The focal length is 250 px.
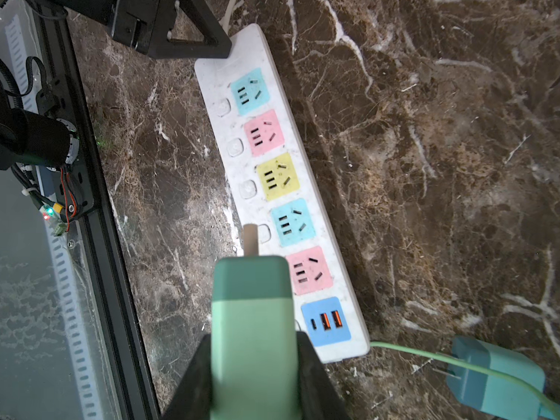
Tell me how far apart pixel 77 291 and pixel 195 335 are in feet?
0.63

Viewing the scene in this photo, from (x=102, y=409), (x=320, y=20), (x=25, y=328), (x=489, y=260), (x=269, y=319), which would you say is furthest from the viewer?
(x=25, y=328)

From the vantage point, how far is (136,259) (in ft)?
1.00

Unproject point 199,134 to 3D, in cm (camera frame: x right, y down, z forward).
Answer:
(-9.7, -8.3, 28.5)

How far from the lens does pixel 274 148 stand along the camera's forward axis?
0.23m

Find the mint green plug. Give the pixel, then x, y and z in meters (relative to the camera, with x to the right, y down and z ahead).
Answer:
(251, 291), at (-0.010, 0.024, 0.079)

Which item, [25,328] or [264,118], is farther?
[25,328]

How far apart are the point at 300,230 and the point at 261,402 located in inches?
6.42

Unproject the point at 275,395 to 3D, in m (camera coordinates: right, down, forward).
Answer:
(-0.002, 0.049, 0.071)

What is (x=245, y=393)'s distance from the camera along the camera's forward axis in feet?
0.23

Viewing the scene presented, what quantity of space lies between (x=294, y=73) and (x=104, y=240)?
0.31 metres

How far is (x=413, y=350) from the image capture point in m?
0.23

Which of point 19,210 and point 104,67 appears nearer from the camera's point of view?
point 104,67

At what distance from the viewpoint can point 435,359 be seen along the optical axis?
0.23 metres

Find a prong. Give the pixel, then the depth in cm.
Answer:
(251, 239), 10.3 cm

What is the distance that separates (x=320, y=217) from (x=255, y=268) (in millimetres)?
149

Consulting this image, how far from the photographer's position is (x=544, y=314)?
0.21 m

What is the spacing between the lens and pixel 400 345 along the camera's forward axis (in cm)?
23.5

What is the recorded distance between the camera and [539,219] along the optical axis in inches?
8.47
